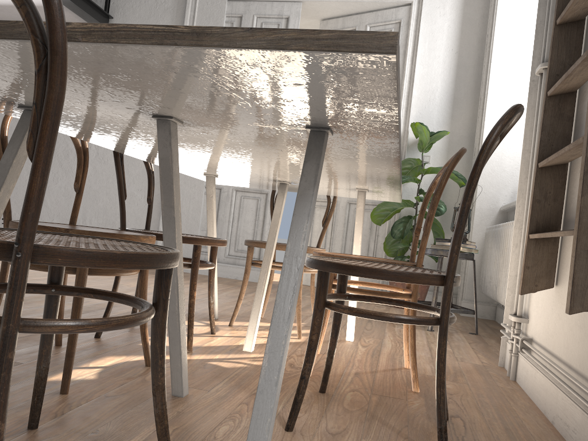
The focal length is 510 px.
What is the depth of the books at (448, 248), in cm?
341.7
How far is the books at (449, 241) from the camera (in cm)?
340.4
